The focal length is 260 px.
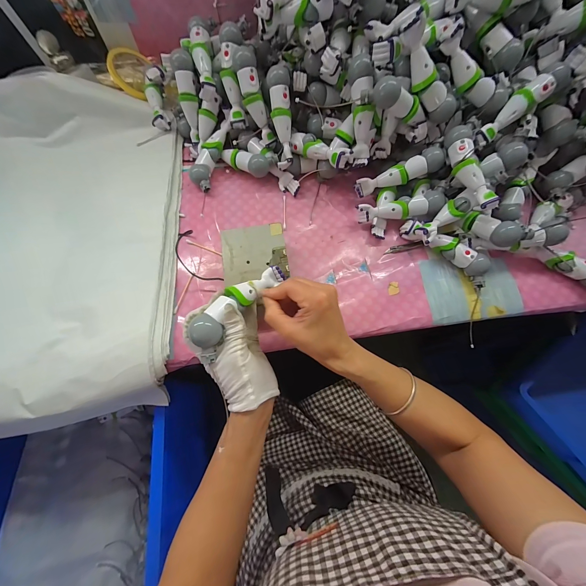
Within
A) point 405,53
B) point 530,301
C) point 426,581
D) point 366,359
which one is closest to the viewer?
point 426,581

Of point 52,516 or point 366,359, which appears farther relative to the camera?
point 52,516

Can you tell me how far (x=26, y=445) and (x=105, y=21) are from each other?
0.922 m

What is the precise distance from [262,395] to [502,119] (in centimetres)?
50.3

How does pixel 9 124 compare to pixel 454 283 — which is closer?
pixel 454 283

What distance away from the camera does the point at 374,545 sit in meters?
0.216

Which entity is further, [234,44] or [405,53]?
[234,44]

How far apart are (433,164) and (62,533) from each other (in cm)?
102.8

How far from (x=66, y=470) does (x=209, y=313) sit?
686mm

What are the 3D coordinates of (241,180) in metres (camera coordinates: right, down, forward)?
(-0.096, -0.211, 0.492)

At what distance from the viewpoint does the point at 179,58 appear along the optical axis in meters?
0.431

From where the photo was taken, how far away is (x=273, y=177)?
48.2 cm

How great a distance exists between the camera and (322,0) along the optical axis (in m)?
0.359

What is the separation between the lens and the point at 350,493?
1.218 feet

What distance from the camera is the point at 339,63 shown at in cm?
38.2

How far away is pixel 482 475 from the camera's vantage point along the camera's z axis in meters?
0.270

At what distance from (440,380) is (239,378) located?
42.04 inches

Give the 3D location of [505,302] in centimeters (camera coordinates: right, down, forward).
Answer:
(33.0, 1.5, 40.7)

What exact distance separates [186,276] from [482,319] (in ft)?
1.532

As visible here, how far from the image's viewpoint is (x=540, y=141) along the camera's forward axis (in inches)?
16.87

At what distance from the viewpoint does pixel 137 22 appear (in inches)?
19.68

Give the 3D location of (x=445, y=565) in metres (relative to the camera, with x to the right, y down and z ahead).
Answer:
(0.109, 0.193, 0.187)

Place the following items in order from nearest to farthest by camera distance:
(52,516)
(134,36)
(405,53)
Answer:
1. (405,53)
2. (134,36)
3. (52,516)
